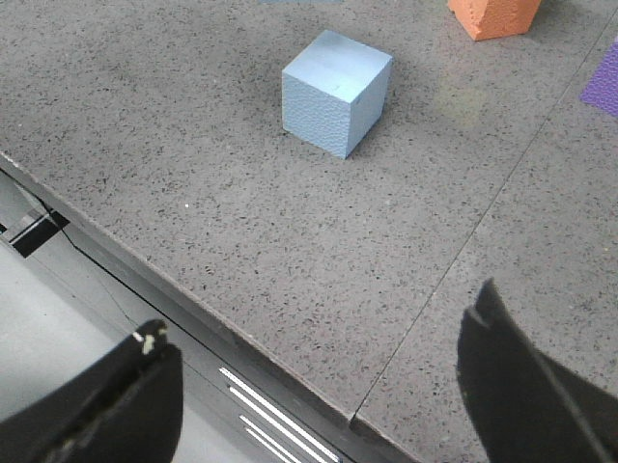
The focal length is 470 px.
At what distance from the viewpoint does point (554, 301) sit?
31.4 cm

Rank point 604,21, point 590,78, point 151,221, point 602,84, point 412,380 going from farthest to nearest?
point 604,21 > point 590,78 > point 602,84 > point 151,221 > point 412,380

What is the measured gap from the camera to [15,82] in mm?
415

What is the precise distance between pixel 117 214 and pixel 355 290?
178mm

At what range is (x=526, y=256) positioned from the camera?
0.332 m

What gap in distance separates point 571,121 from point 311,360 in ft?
0.999

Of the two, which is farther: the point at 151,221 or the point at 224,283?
the point at 151,221

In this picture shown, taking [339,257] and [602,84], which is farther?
[602,84]

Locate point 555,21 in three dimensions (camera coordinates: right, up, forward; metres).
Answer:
(0.254, 0.202, 0.488)

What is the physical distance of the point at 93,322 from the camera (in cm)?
114.9

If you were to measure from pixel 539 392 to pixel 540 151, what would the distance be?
1.159 feet

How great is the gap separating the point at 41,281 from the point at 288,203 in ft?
3.572

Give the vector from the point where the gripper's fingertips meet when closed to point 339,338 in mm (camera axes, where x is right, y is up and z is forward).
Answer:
(18, -41, 179)

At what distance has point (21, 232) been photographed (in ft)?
1.895

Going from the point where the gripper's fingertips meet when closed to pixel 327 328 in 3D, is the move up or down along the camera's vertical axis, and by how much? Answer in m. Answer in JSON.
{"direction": "down", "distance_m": 0.036}

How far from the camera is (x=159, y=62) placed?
43.6cm

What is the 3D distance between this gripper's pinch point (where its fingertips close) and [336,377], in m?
0.177

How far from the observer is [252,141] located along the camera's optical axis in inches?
15.20

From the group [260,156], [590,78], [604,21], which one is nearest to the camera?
[260,156]

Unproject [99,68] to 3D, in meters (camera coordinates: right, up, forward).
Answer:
(-0.184, 0.135, 0.429)

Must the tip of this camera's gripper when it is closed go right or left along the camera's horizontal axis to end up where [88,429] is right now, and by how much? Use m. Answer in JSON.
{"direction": "left", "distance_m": 0.037}

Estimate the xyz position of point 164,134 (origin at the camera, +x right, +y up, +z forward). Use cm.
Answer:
(-11.5, 7.0, 38.7)

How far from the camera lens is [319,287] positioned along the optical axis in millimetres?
314

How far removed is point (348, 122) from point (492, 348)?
26.6 cm

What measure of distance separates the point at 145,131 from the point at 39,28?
7.12 inches

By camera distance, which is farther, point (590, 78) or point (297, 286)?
point (590, 78)

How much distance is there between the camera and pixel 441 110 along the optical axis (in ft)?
1.351
